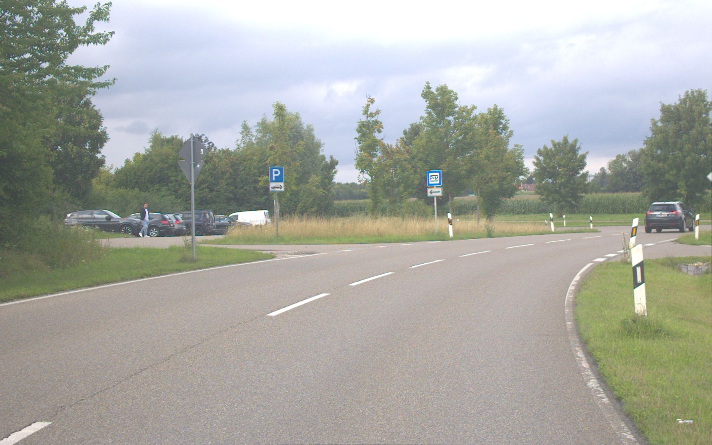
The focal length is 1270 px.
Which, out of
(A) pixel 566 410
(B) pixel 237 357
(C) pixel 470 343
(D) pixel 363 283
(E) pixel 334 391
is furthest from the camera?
(D) pixel 363 283

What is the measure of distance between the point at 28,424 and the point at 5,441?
2.14 feet

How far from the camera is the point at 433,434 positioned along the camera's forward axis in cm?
841

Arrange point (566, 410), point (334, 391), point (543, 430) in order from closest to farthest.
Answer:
1. point (543, 430)
2. point (566, 410)
3. point (334, 391)

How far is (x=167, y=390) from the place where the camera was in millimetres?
10088

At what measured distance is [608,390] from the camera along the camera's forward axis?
10.5 meters

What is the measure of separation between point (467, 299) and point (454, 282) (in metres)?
3.89

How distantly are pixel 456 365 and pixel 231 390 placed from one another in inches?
103

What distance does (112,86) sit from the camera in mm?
26095

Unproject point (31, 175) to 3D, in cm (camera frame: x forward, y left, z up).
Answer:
(2936, 745, 98)

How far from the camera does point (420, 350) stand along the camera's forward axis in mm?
13020

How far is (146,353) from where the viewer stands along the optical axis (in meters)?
12.2

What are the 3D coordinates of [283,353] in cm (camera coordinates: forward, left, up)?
(1262, 70, -133)

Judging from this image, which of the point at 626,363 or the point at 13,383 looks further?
the point at 626,363

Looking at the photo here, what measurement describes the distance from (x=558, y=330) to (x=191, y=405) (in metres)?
6.67

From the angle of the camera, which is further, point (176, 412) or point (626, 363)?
point (626, 363)

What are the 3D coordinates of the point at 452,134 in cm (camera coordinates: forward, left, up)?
(6361, -494, 413)

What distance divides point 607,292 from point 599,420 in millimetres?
11730

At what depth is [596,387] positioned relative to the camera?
35.1 ft

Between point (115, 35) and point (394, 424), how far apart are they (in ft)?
61.9

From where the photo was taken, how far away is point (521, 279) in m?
24.4

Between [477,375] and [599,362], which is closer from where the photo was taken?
[477,375]

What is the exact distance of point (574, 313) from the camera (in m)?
17.6
